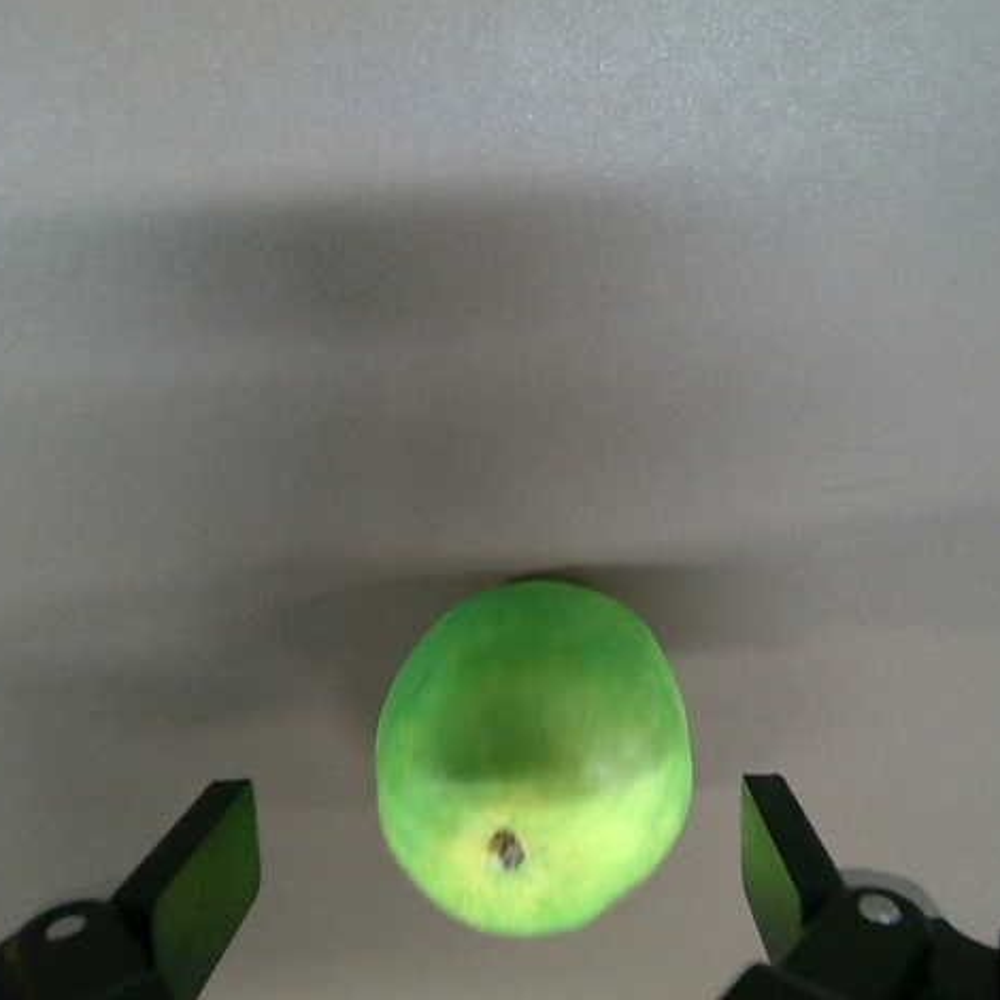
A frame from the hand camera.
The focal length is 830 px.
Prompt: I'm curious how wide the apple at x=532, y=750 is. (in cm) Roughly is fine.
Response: 8 cm.

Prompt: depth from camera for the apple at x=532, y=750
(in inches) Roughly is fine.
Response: 7 in.

